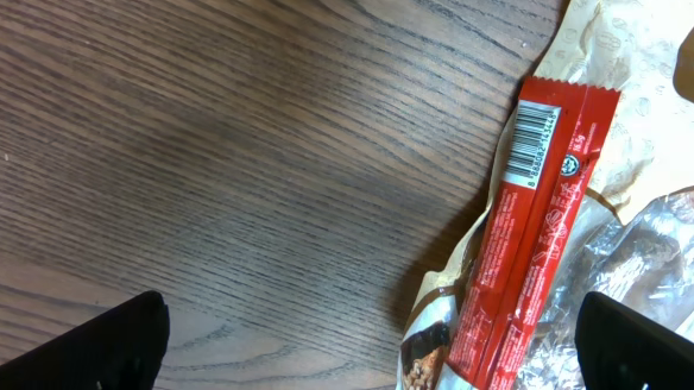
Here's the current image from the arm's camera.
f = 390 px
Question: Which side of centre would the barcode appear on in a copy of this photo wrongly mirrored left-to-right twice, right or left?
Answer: right

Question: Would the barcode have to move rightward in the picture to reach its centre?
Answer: no

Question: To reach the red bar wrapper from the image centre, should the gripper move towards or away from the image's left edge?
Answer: away from

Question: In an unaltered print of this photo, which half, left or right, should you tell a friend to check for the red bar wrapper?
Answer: right

